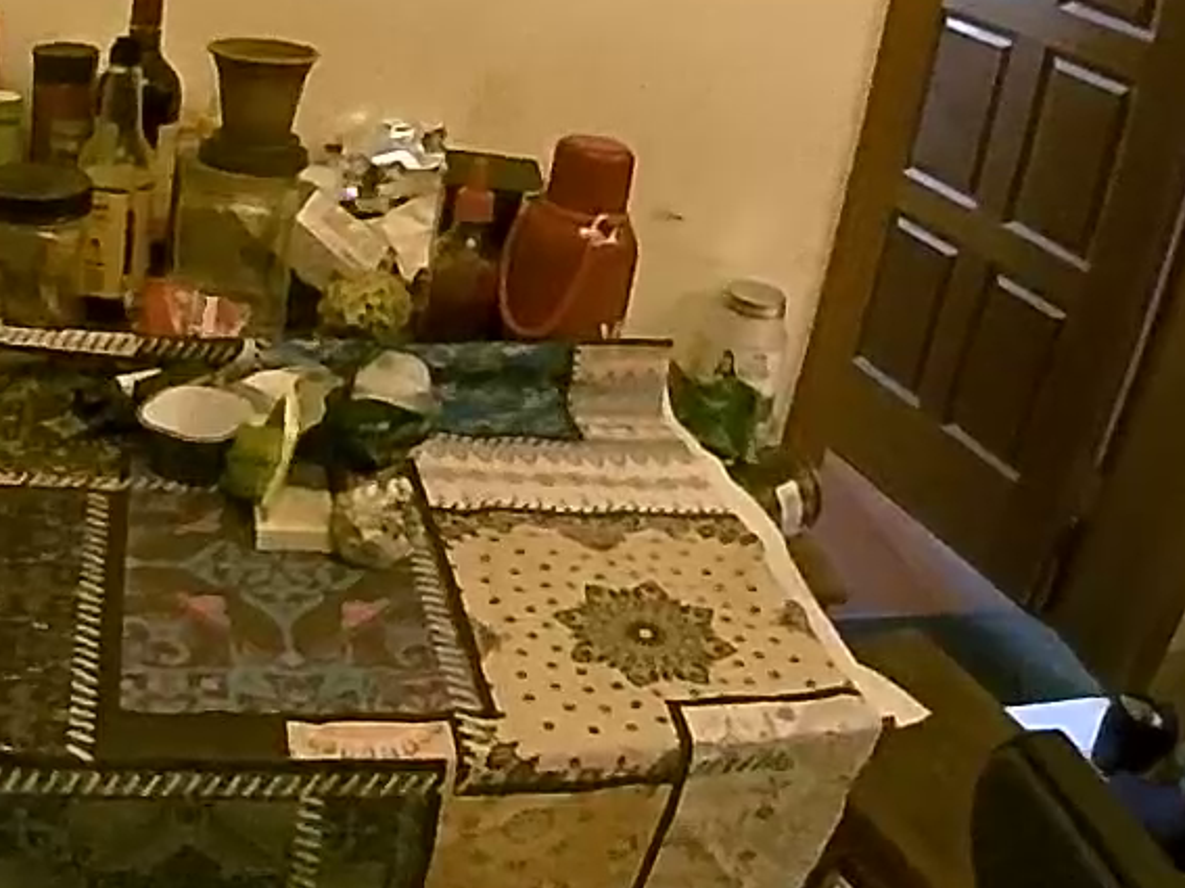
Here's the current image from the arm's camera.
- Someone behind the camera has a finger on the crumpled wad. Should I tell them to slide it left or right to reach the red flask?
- right
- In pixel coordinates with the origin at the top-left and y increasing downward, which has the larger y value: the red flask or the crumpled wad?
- the crumpled wad
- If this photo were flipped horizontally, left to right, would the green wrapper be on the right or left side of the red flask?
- right
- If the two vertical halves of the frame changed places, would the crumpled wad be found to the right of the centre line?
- yes
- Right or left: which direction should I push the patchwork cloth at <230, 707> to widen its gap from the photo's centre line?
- left
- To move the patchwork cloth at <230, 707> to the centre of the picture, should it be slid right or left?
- right
